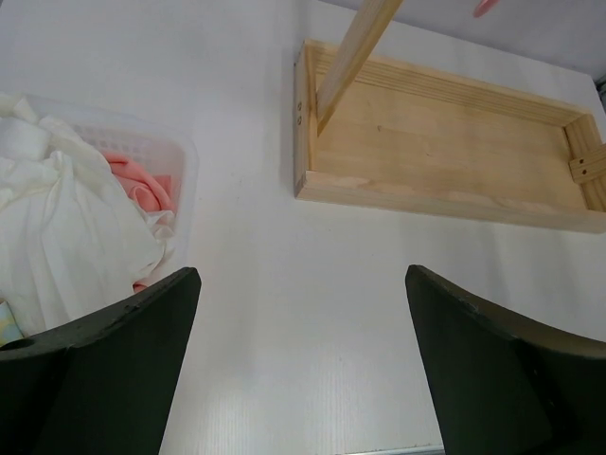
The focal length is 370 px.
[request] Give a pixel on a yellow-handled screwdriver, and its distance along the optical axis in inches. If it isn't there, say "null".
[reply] null
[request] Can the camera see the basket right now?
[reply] yep
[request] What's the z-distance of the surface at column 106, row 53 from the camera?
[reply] around 18.9 in
